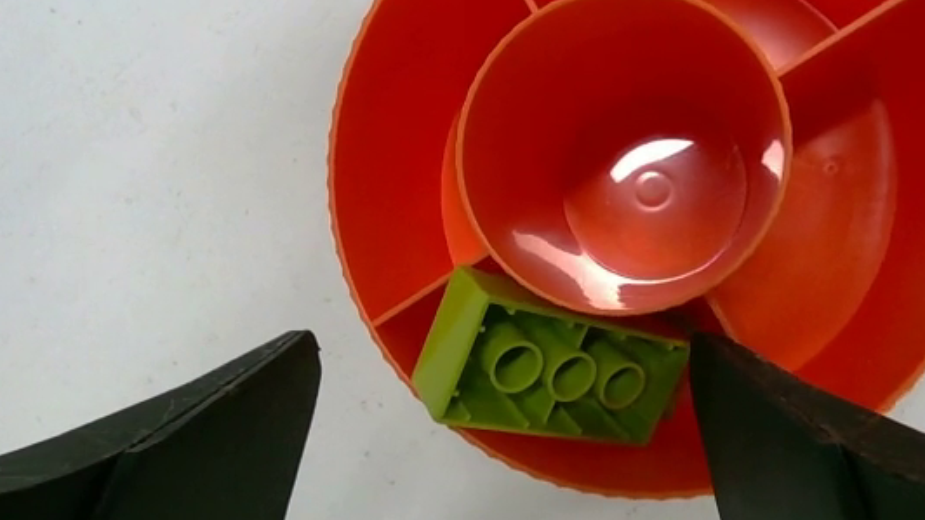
[request] How far are the gripper fingertips from the orange-red divided bowl at pixel (583, 66)?
[reply] approx. 0.067 m
